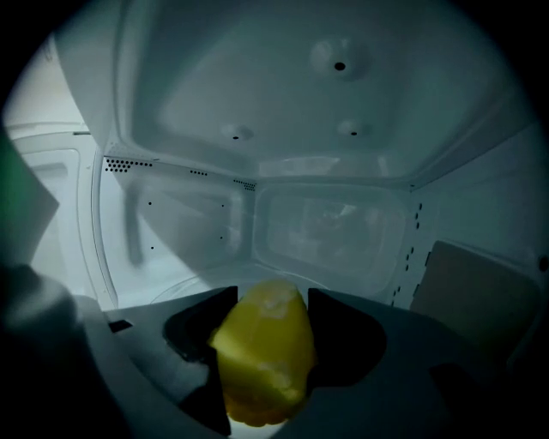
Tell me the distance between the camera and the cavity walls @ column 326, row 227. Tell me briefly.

21 cm, roughly.

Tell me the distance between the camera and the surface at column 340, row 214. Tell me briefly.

20 cm, roughly.

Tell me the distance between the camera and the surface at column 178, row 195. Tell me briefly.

16 cm, roughly.

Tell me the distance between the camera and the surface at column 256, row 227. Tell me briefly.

29 cm, roughly.

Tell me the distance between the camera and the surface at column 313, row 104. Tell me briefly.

7 cm, roughly.

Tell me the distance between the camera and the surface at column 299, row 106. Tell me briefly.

8 cm, roughly.

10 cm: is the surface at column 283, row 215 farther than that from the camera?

yes

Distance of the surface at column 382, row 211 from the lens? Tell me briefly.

Maybe 16 cm.

